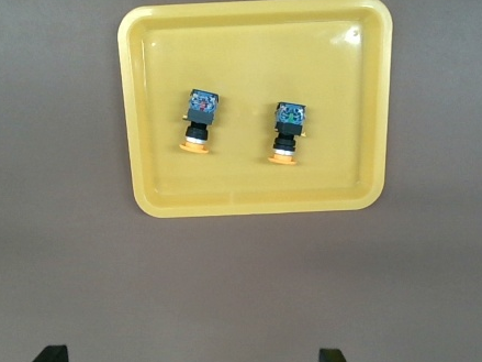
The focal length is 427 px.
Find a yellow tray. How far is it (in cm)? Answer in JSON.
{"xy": [256, 8], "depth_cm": 50.9}
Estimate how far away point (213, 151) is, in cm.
58.0
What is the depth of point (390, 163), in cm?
58.1
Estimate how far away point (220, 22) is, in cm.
52.9
